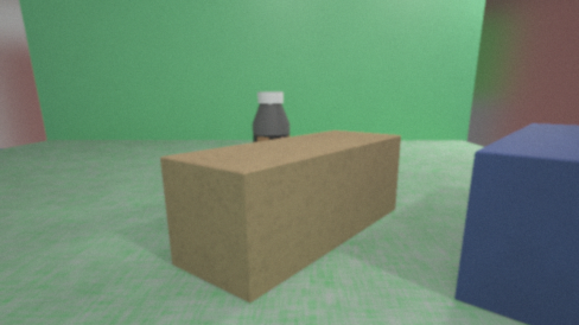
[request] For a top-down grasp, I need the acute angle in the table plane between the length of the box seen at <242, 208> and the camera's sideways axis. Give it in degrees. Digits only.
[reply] 51
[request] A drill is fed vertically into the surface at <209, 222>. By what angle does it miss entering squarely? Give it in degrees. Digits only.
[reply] 90
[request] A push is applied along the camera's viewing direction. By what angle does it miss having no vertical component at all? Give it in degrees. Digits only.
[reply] 11
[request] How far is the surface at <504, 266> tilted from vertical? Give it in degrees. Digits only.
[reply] 0
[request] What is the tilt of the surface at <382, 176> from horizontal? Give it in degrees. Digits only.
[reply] 90
